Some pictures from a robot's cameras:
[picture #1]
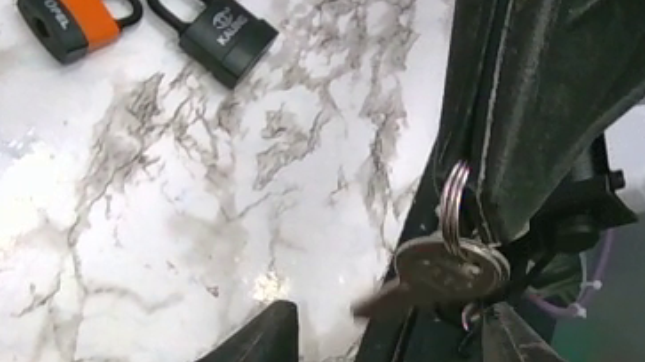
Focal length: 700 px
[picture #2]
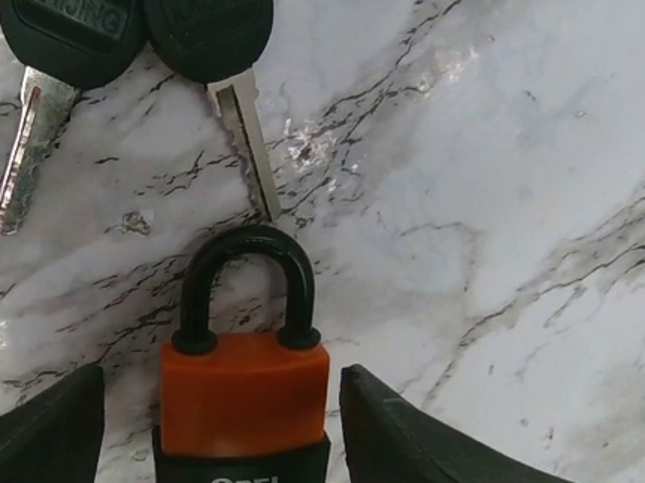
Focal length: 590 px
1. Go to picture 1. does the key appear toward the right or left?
right
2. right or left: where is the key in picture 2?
left
